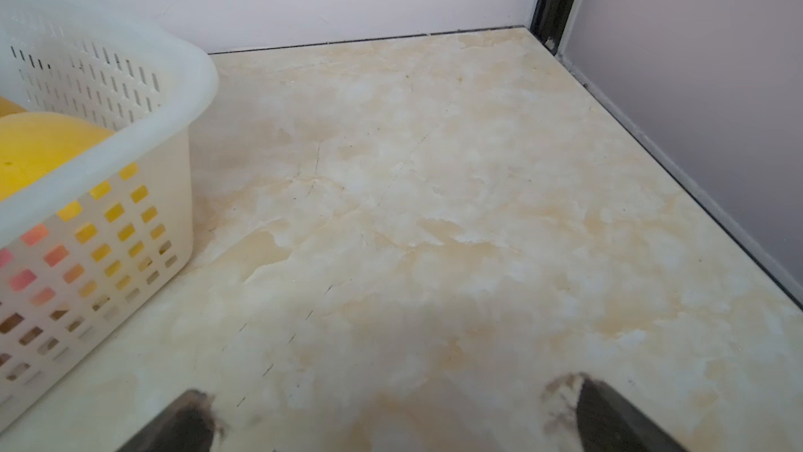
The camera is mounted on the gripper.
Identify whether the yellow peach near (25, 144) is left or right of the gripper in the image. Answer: left
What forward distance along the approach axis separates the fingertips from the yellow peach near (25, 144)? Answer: about 8.3 cm
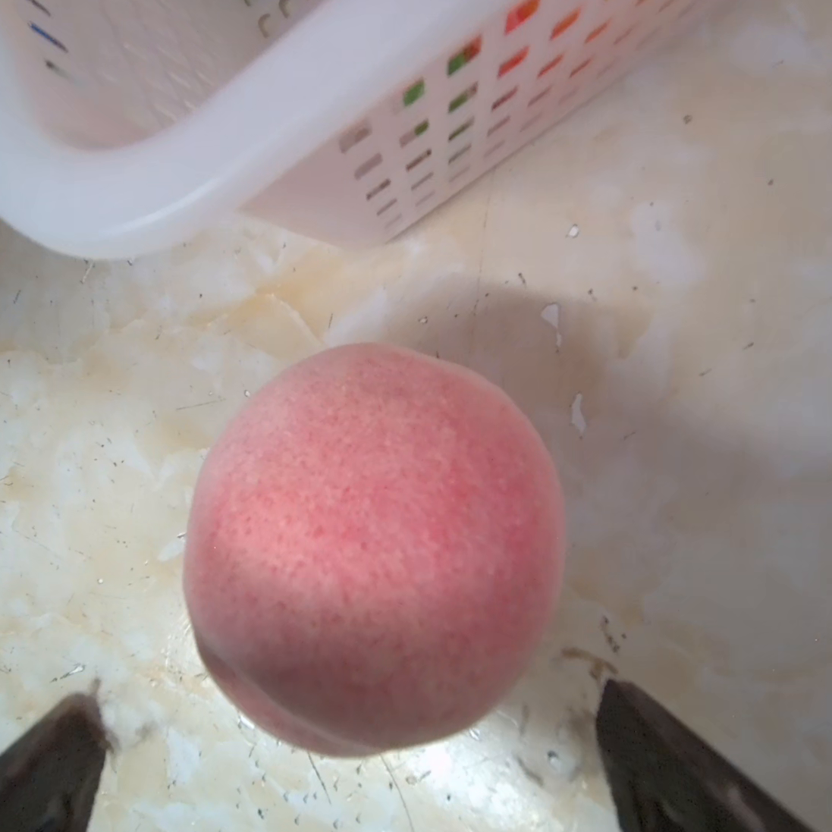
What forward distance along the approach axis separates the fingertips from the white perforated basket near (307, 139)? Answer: about 1.1 cm
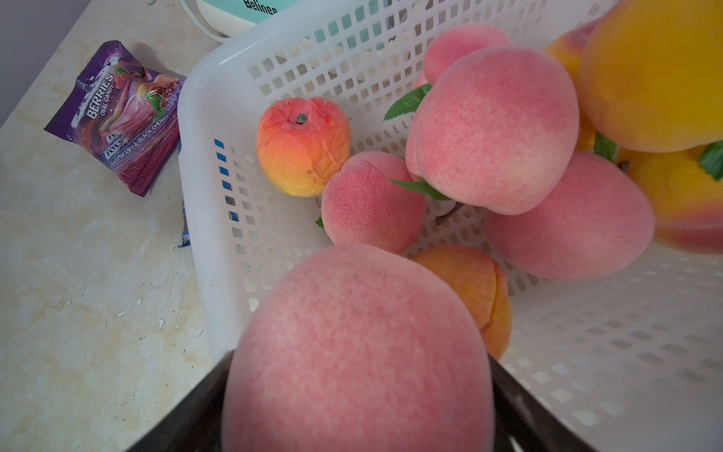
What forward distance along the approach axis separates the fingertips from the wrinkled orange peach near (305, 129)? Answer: about 11.7 cm
